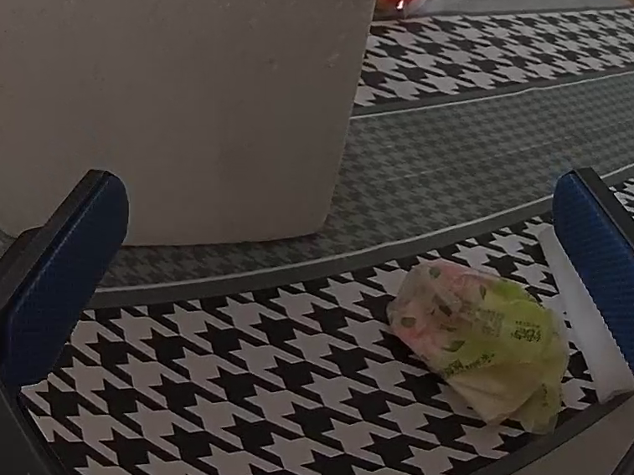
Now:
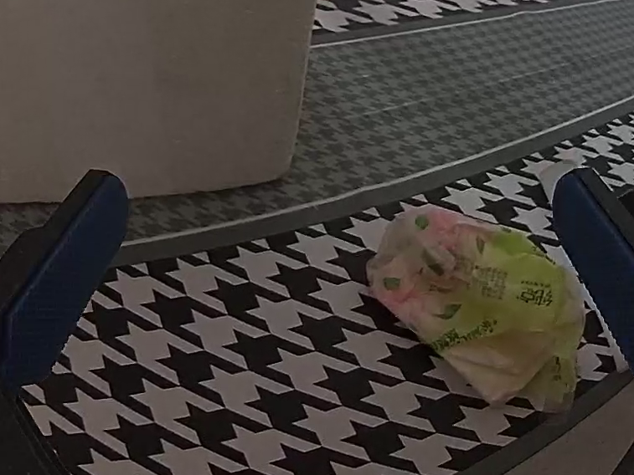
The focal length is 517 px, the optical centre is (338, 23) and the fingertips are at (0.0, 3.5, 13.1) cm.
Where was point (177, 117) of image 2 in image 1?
[235, 180]
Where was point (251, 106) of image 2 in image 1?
[298, 174]
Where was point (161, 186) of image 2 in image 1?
[213, 235]
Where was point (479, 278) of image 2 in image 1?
[480, 319]
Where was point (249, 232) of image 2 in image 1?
[288, 277]
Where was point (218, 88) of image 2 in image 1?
[272, 159]
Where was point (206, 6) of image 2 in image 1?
[269, 95]
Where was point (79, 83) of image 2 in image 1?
[156, 149]
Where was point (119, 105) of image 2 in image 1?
[187, 169]
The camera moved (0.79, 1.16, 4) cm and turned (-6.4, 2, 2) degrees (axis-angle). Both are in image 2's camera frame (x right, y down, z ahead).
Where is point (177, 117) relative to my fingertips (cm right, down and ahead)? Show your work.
In image 1: (235, 180)
Lens distortion: small
Corrected for the turn = (235, 180) rotated by (6.4, -2, -2) degrees = (224, 123)
Shift in x = 224 - 177 = 47 px
Pixels from centre = 224 - 338 = -114 px
Depth = (focal length * move right - pixels from centre * move ahead) / shift = (517 * 0.79 - (-114) * 4) / 47 = (408.43 - (-456)) / 47 = 864.43 / 47 = 18.4 cm
Right of the camera ≈ -6.0 cm
Down from the camera ≈ 3.5 cm
Offset = (right, down, depth) - fingertips = (-6.0, 3.5, 18.4) - (0.0, 3.5, 13.1) = (-6.0, 0.0, 5.3) cm
Between the fingers? no
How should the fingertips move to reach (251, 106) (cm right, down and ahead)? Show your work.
In image 1: (298, 174)
Lens distortion: small
Corrected for the turn = (298, 174) rotated by (6.4, -2, -2) degrees = (285, 115)
Shift in x = 285 - 251 = 34 px
Pixels from centre = 285 - 338 = -53 px
Depth = (focal length * move right - pixels from centre * move ahead) / shift = (517 * 0.79 - (-53) * 4) / 34 = (408.43 - (-212)) / 34 = 620.43 / 34 = 18.2 cm
Right of the camera = (x - centre x) * depth / focal length = (251 - 338) * 18.2 / 517 = -3.1 cm
Down from the camera = (y - centre y) * depth / focal length = (106 - 23) * 18.2 / 517 = 2.9 cm
Offset = (right, down, depth) - fingertips = (-3.1, 2.9, 18.2) - (0.0, 3.5, 13.1) = (-3.1, -0.6, 5.1) cm
Between the fingers? no
